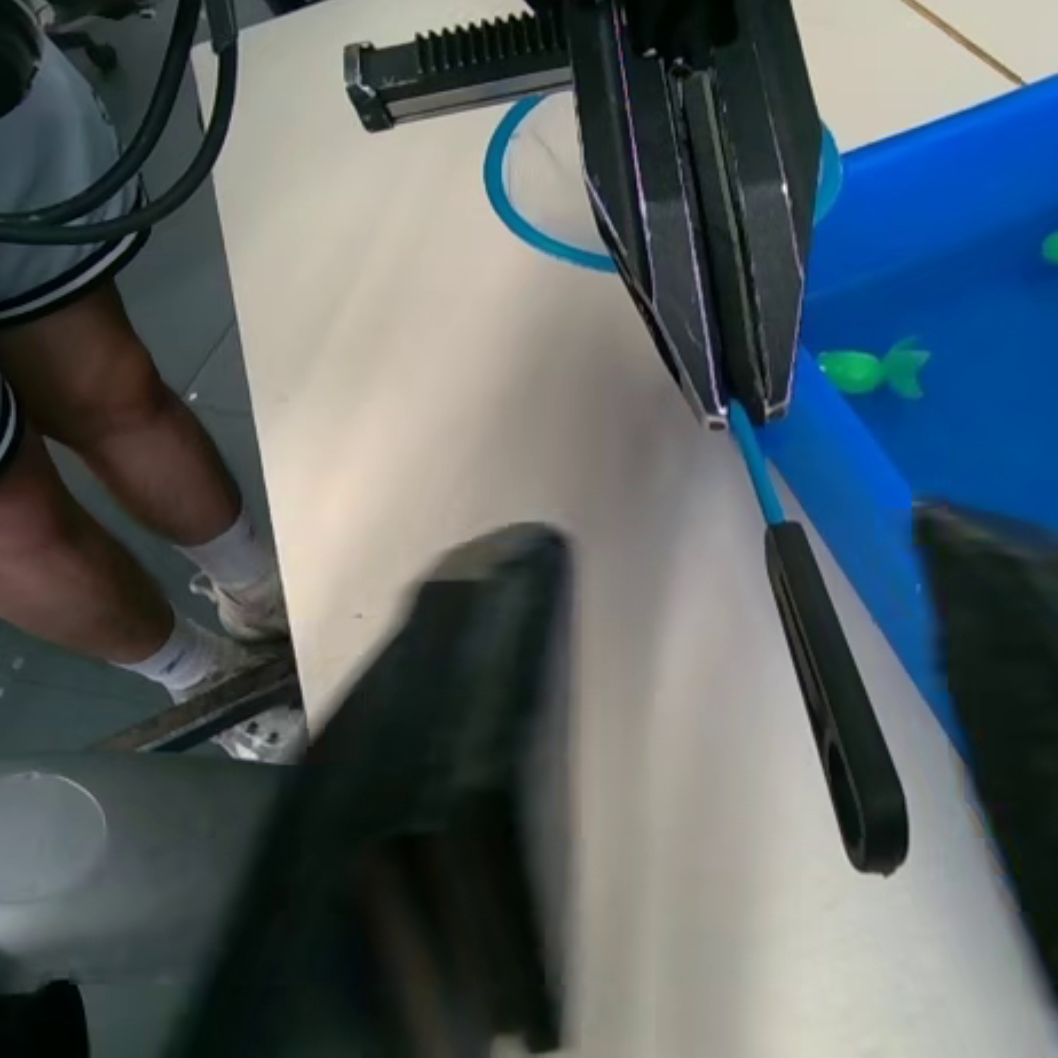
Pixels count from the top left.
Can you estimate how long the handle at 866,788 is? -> Best guess, 1.6 in.
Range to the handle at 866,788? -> Its depth is about 3.5 in.
